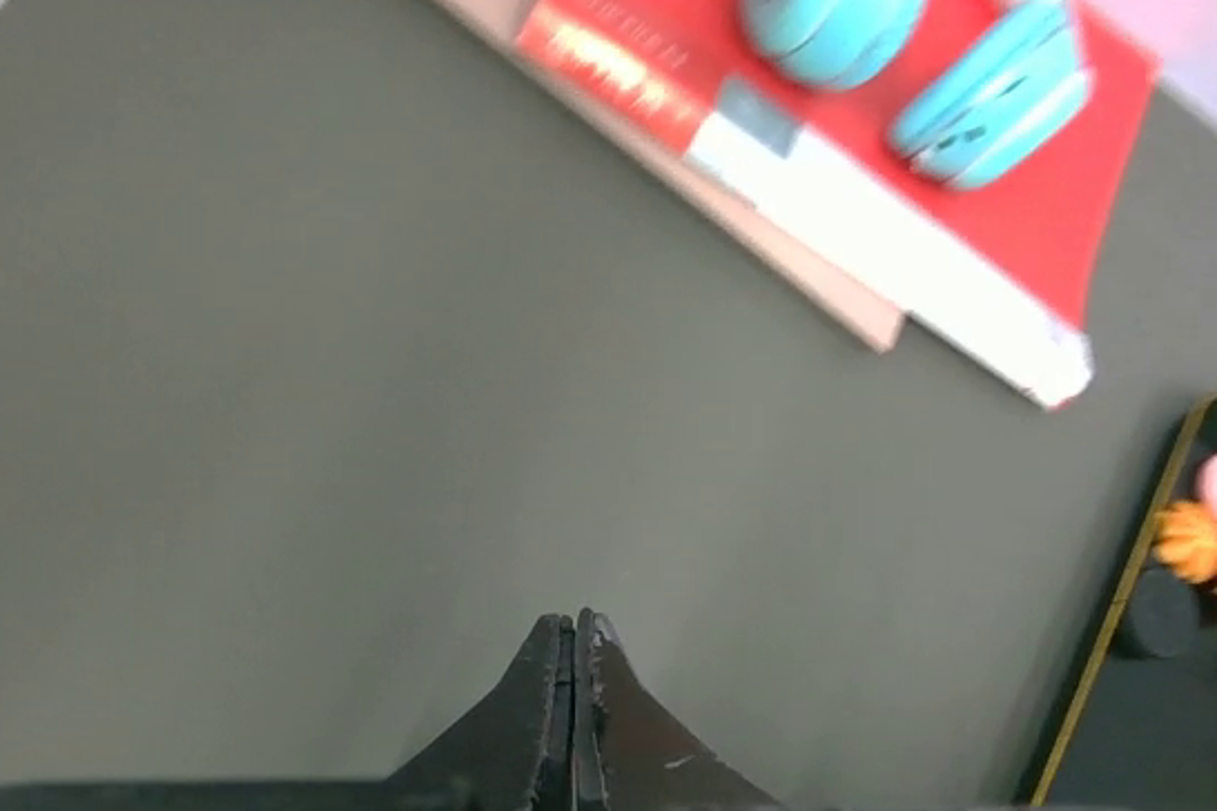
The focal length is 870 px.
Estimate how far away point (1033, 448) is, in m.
0.439
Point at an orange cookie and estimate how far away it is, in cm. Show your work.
Location: (1193, 538)
Edges: (1190, 502), (1190, 582)
Size in pixels = 582 − 502 = 80 px
Physical size ≈ 4.2 cm
Depth = focal length × physical size / size in pixels = 870 × 4.2 / 80 = 45.7 cm
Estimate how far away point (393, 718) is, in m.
0.333
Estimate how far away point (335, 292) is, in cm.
35.3
